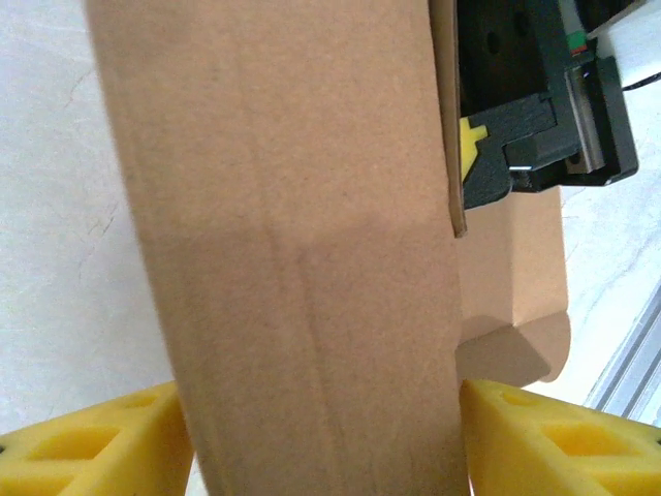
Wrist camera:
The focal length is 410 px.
Query: Tell me how far into the scene the tall cardboard panel at (300, 258) sits, measured from the camera.
(a) 3.9in
(b) 0.9in
(c) 2.4in
(d) 1.5in
Result: c
Query: i need the depth for pixel (544, 439)
(a) 2.5in
(b) 1.4in
(c) 0.7in
Result: a
Query: Checking: how far is pixel (277, 88) from my camera right now?
(a) 2.3in
(b) 3.4in
(c) 5.1in
Result: a
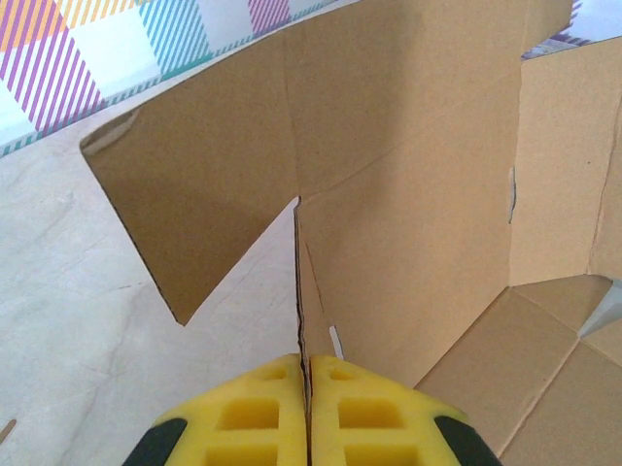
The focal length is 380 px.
Query: Tell me how far into the scene the box at (418, 194) sits, measured from the camera.
(a) 1.6in
(b) 6.2in
(c) 12.1in
(d) 3.2in
Result: b
Query: i need the depth for pixel (135, 150)
(a) 2.6in
(b) 5.0in
Result: a
Query: Checking: how far is pixel (286, 178) from my camera right now?
(a) 2.7in
(b) 4.0in
Result: b
